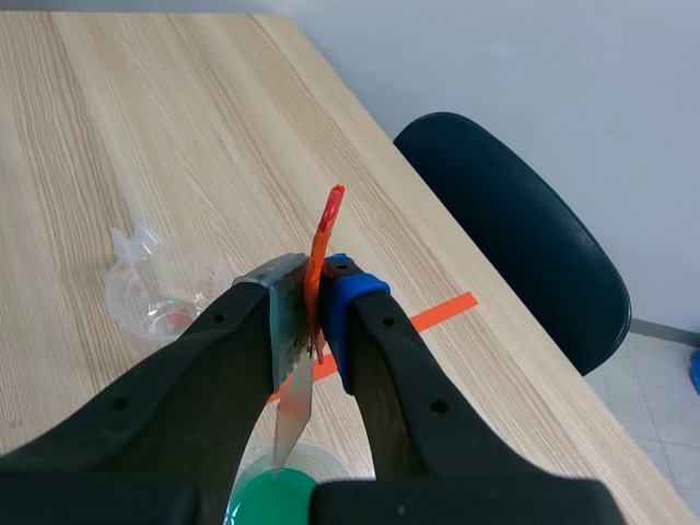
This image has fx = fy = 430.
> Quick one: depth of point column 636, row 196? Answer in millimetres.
1091 mm.
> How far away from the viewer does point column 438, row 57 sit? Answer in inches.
33.4 in.
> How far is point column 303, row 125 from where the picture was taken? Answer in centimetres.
63.9 cm.
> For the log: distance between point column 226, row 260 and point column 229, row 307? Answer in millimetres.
392 mm.
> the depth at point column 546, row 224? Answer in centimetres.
57.7 cm.
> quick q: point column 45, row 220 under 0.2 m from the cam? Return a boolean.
False
